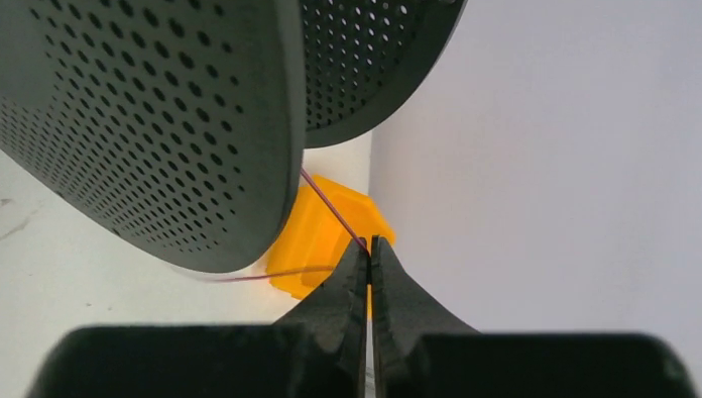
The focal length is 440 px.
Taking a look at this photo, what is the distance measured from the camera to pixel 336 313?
8.2cm

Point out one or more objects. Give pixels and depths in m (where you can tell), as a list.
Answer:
- white tabletop (45, 278): 0.255 m
- orange bin (320, 232)

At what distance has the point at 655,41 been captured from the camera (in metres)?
0.463

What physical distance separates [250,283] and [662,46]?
1.689ft

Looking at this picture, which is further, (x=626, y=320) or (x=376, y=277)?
(x=626, y=320)

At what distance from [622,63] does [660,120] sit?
0.081 metres

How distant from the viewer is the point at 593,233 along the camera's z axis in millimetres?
558

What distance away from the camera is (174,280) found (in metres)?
0.347

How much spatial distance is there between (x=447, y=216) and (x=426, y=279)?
0.116 m

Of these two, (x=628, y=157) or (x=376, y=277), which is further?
(x=628, y=157)

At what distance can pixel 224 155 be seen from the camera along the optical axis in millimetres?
66

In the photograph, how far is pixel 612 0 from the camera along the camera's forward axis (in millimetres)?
467

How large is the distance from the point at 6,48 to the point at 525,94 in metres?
0.547

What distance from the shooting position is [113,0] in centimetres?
5.4

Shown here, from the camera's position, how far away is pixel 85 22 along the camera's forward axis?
61 mm

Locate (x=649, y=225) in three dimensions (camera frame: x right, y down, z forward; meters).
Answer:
(0.376, 0.034, 0.528)

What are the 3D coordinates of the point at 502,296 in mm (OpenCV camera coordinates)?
(228, 146, 645)

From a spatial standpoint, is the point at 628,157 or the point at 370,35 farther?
the point at 628,157
